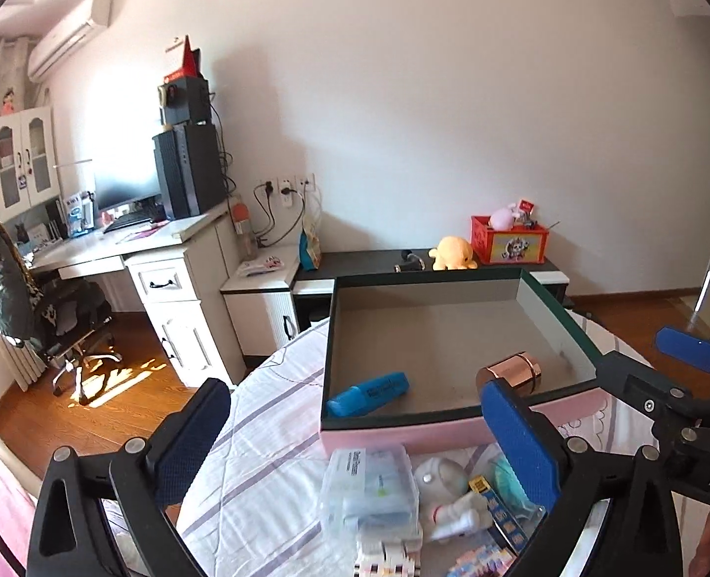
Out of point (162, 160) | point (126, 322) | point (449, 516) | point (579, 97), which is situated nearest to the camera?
point (449, 516)

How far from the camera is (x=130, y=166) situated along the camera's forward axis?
3.588 ft

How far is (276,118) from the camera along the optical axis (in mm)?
1167

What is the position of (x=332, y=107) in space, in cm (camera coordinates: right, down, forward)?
(-9.6, -78.1, 115.0)

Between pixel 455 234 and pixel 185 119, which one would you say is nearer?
pixel 185 119

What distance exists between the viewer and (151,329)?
1635 mm

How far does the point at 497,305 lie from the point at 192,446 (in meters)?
0.427

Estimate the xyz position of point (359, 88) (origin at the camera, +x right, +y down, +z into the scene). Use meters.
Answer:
(0.021, -0.860, 1.107)

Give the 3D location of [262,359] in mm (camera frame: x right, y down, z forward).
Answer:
(-418, 319, 1306)

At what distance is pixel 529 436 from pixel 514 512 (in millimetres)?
159

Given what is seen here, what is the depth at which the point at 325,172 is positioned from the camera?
1.285m

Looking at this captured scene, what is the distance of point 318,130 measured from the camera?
119.6 centimetres

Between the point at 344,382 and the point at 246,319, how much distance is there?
993 millimetres

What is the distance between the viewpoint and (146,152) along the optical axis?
3.514 ft

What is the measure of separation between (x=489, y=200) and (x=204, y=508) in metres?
1.497

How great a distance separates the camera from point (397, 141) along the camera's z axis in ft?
3.980

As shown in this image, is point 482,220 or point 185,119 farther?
point 482,220

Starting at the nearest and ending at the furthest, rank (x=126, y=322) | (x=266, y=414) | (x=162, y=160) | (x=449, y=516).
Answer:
(x=449, y=516) → (x=266, y=414) → (x=162, y=160) → (x=126, y=322)

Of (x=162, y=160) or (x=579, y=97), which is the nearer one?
(x=162, y=160)

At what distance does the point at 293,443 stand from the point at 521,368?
221 mm

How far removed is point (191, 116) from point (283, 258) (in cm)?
73.1

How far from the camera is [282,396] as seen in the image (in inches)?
11.65

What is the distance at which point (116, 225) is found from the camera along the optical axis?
47.07 inches
